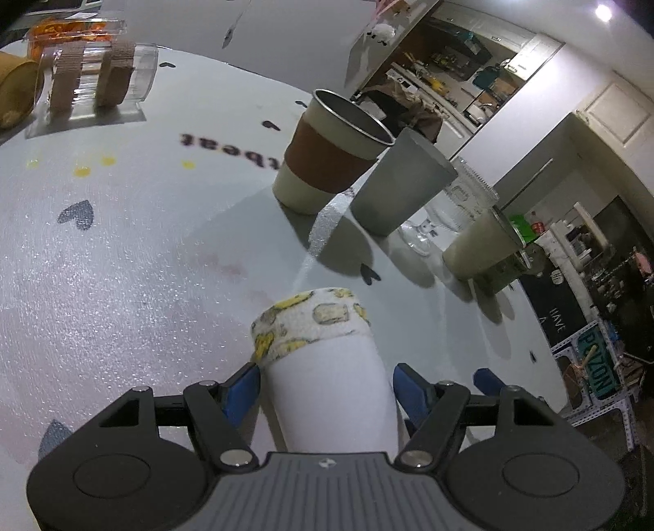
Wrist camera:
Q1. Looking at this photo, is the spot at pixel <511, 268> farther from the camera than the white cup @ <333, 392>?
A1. yes

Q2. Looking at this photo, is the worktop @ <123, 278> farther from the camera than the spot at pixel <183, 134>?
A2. no

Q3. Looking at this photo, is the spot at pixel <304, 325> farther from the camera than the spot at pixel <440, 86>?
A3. no

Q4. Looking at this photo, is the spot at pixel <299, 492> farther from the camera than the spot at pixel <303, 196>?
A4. no

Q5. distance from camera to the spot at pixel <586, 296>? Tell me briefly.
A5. Close to 117.2 centimetres.

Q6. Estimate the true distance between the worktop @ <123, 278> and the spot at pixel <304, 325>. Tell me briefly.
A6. 11.6 centimetres or so.

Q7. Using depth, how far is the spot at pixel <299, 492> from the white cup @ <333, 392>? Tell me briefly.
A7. Estimated: 7.2 centimetres.

